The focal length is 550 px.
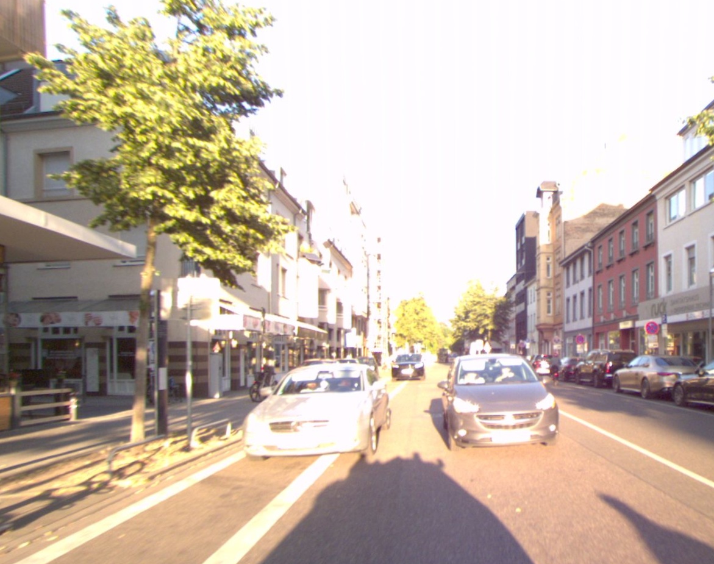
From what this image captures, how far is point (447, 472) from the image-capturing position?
7322 millimetres

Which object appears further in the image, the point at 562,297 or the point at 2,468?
the point at 562,297

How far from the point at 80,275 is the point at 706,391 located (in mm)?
21921

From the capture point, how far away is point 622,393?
62.9 feet

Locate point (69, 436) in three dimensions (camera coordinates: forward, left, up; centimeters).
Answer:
(1260, 564, -324)

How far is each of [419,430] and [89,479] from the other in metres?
5.75

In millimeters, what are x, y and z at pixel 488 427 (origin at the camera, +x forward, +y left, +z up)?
(7526, -1897, -2056)

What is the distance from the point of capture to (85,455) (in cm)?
1042

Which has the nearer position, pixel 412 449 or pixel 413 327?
pixel 412 449

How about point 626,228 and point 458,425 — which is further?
point 626,228

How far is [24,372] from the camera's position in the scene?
24.0 metres

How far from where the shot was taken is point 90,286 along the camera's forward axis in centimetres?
2338

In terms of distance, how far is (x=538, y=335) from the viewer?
60271 mm

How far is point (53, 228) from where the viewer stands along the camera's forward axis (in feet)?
37.2

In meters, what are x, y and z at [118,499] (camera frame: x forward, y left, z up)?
(7.20, 2.76, -2.64)

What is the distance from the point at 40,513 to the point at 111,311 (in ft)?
57.2

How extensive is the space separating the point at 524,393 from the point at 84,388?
778 inches

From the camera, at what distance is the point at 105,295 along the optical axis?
908 inches

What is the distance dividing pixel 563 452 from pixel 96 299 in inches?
776

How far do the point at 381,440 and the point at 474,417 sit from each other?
9.28ft

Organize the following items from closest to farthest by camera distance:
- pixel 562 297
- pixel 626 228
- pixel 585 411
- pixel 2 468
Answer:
pixel 2 468, pixel 585 411, pixel 626 228, pixel 562 297

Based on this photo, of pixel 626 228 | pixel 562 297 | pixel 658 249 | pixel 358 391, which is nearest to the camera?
pixel 358 391

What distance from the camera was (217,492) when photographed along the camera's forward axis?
726 cm
